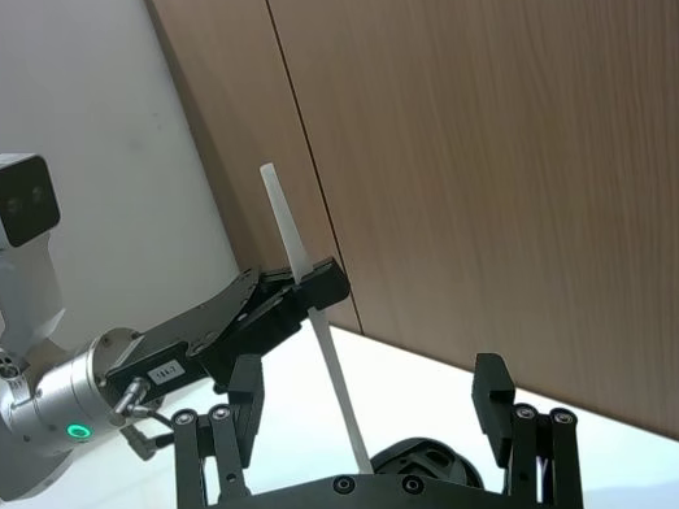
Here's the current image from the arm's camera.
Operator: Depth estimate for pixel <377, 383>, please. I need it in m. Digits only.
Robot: 0.631
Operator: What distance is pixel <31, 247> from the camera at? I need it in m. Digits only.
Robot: 0.273
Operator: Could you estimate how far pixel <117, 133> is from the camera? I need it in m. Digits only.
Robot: 0.873
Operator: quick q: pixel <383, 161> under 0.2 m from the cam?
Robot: No.
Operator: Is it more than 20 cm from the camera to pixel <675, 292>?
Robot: Yes.
